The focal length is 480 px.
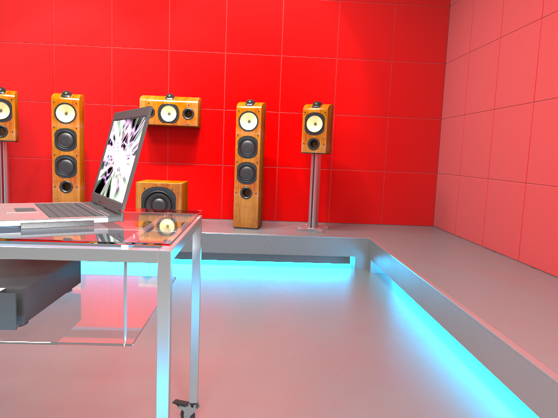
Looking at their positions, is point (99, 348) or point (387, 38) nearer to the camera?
point (99, 348)

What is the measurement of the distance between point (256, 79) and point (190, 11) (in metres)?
0.81

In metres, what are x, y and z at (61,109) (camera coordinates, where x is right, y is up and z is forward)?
(-1.70, 0.78, 3.77)

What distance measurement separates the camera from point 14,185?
435cm

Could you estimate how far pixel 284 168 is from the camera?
4.45 metres

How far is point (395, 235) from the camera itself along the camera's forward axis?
3.92m

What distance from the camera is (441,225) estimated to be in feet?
14.4

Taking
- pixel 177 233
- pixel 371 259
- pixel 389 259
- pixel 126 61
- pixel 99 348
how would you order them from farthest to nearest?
pixel 126 61 → pixel 371 259 → pixel 389 259 → pixel 99 348 → pixel 177 233

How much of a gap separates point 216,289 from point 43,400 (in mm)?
1477

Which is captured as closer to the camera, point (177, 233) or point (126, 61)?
point (177, 233)

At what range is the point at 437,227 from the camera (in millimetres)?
4474

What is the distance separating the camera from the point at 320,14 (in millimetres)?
4305

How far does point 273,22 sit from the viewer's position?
4295mm

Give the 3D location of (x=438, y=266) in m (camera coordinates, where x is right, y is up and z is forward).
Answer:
(0.94, -0.34, 2.85)

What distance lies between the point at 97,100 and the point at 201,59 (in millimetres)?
1003

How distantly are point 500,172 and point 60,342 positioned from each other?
3.14 metres

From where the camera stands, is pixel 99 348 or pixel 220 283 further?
pixel 220 283

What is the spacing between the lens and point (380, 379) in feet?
6.28

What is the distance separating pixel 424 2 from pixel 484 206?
1.99 m

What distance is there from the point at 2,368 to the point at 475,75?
143 inches

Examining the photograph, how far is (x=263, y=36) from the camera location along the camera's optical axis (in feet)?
14.1

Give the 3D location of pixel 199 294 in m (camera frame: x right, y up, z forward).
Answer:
(-0.25, -0.26, 1.50)

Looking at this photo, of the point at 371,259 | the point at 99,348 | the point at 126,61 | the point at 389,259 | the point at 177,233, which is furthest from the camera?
the point at 126,61
